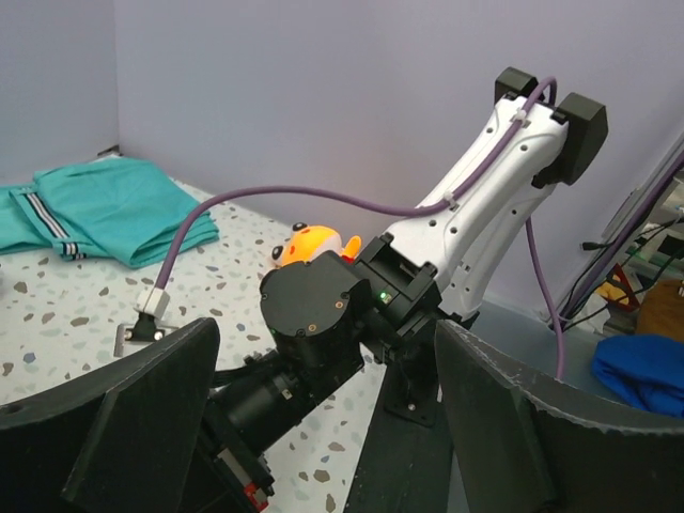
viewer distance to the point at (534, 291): 835mm
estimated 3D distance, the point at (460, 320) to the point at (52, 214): 636mm
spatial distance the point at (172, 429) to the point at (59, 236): 640mm
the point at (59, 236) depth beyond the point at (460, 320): 100mm
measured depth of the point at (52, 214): 649mm
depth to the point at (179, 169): 951mm
